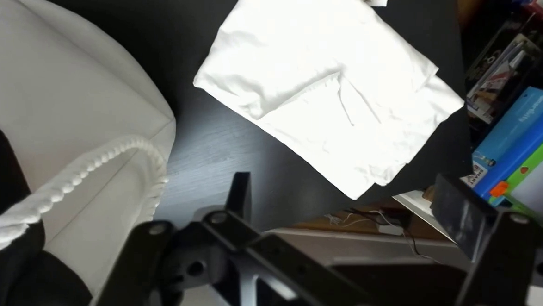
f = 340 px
* **point (x=147, y=287) camera distance:** 8.5 cm
* **point (x=539, y=71) to the cloth at (x=330, y=70) dist:** 52.7 cm
* **viewer distance to the cloth at (x=330, y=70):** 52.8 cm
* **point (x=262, y=262) depth estimate:** 8.7 cm
* **excess range of point (x=448, y=208) relative to point (x=153, y=272):** 5.7 cm
* **point (x=529, y=260) depth value:** 8.9 cm
